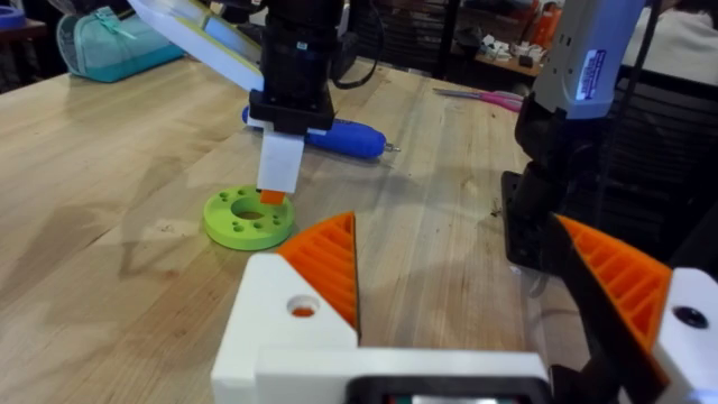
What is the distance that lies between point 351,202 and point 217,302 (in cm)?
20.2

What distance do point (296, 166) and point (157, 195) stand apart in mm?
189

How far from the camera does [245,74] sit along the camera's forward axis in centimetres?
31.4

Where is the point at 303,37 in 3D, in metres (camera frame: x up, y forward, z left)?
(0.122, 0.295, 0.038)

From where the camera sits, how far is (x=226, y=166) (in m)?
0.505

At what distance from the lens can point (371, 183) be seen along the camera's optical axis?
52.8 cm

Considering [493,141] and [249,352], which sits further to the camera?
[493,141]

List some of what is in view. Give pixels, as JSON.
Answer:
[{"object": "screwdriver", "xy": [336, 137]}, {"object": "ring", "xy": [248, 217]}]

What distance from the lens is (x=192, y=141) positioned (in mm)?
541

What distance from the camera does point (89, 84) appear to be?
2.082 feet

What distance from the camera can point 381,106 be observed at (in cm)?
75.9

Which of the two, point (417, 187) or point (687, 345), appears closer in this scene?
point (687, 345)

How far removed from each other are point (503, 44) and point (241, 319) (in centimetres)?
194.9

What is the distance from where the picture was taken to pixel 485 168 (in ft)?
2.007

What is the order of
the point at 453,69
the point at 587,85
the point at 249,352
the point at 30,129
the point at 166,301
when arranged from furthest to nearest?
the point at 453,69 > the point at 30,129 > the point at 587,85 > the point at 166,301 > the point at 249,352

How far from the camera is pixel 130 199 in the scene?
1.398 feet

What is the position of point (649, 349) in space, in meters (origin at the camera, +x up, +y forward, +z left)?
(-0.036, 0.102, -0.073)

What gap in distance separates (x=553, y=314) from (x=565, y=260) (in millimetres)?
271
